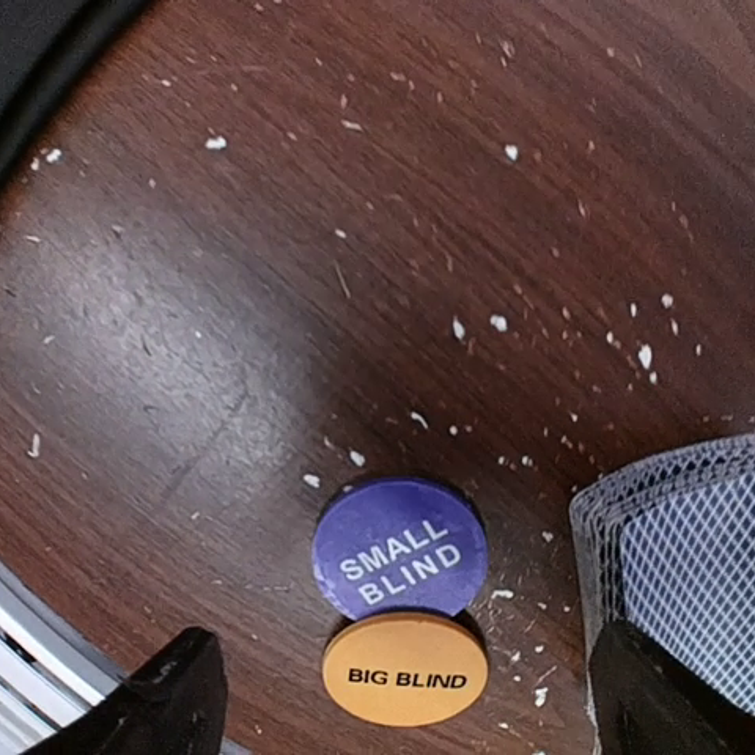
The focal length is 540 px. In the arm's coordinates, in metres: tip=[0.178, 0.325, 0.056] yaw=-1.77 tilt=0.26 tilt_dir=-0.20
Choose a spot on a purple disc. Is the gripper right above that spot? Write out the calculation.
Purple disc: pixel (398, 543)
Going straight down, the gripper lands at: (407, 558)
Offset right in the image ≈ -0.002 m
Offset up in the image ≈ 0.005 m
Image right, in the arm's axes = (cos(yaw), sin(yaw)) = (cos(-1.77), sin(-1.77)) = (-0.198, -0.980)
Image up, in the arm's axes = (-sin(yaw), cos(yaw)) = (0.980, -0.198)
Move = offset right × image right + offset up × image up = -0.002 × (-0.198, -0.980) + 0.005 × (0.980, -0.198) = (0.005, 0.001) m
Goal = tip + move = (0.178, 0.325) + (0.005, 0.001) = (0.183, 0.326) m
Length of the move = √(0.005² + 0.001²) = 0.005 m
Lined up (within 0.02 m)? 0.005 < 0.02, so yes
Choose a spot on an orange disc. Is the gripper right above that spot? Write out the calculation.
Orange disc: pixel (398, 669)
Going straight down, the gripper lands at: (407, 558)
Offset right in the image ≈ -0.004 m
Offset up in the image ≈ -0.037 m
Image right, in the arm's axes = (cos(yaw), sin(yaw)) = (cos(-1.77), sin(-1.77)) = (-0.198, -0.980)
Image up, in the arm's axes = (-sin(yaw), cos(yaw)) = (0.980, -0.198)
Move = offset right × image right + offset up × image up = -0.004 × (-0.198, -0.980) + (-0.037) × (0.980, -0.198) = (-0.035, 0.011) m
Goal = tip + move = (0.178, 0.325) + (-0.035, 0.011) = (0.143, 0.336) m
Length of the move = √((-0.035)² + 0.011²) = 0.037 m
Lined up (within 0.02 m)? 0.037 ≥ 0.02, so no
